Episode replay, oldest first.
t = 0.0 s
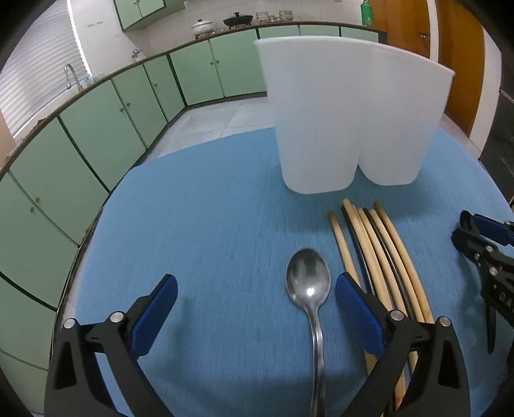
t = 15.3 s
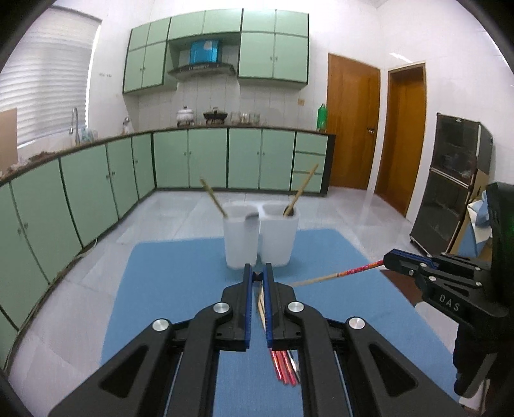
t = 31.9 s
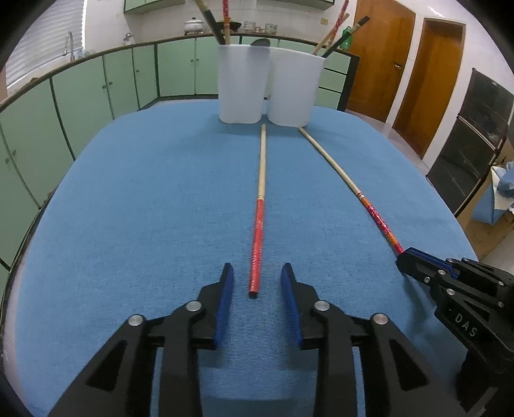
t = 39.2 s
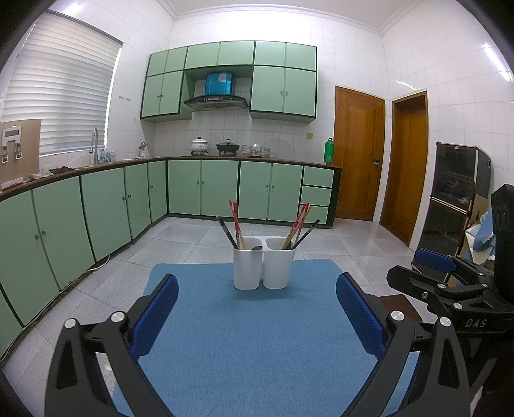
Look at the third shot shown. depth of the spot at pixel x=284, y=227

approx. 153 mm

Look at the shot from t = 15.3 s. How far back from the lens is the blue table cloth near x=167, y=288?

approx. 334 mm

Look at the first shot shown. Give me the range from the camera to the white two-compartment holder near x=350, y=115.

approx. 97 mm

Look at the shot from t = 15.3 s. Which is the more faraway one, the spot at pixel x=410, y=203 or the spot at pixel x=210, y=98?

the spot at pixel x=210, y=98

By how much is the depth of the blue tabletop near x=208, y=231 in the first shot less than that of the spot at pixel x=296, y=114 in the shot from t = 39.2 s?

1877 mm

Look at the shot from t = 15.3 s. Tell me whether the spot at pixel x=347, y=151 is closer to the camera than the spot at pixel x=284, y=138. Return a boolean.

false

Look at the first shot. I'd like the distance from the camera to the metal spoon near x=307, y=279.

approx. 109 mm

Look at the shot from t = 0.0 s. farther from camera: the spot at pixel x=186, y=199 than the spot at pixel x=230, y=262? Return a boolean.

true

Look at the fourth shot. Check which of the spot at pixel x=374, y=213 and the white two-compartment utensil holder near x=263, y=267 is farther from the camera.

the spot at pixel x=374, y=213

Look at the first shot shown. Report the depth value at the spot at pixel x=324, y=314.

approx. 105 mm

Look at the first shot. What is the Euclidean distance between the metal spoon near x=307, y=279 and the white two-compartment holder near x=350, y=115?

approx. 102 mm

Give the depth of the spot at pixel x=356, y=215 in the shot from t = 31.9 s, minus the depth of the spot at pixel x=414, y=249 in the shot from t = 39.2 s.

-1608 mm

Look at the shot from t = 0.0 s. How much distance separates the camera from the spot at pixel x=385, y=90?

approx. 83 mm

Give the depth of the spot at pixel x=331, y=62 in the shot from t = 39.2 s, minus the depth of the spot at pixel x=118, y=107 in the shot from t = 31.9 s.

918 mm

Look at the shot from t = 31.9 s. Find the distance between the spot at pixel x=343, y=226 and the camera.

approx. 160 mm

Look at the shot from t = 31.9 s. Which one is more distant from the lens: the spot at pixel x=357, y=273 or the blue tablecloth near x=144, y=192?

the blue tablecloth near x=144, y=192

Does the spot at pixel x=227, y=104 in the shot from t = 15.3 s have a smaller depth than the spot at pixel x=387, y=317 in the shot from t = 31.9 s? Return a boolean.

false

